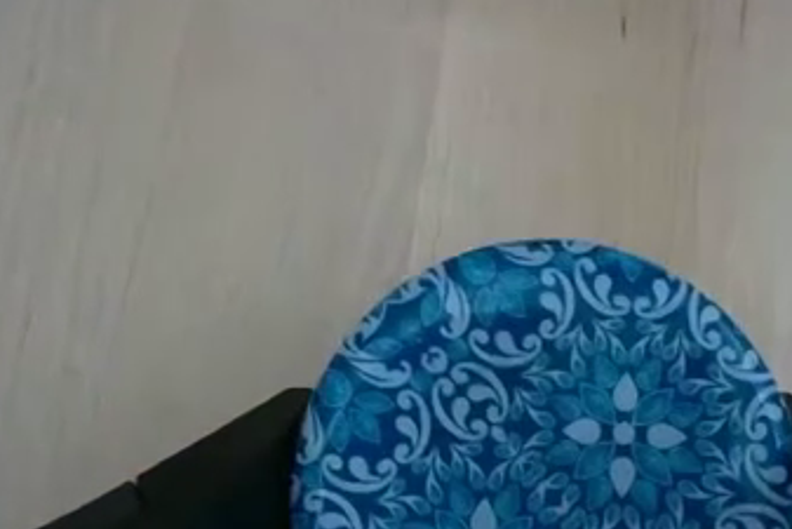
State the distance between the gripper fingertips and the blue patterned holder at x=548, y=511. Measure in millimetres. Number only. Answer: 25
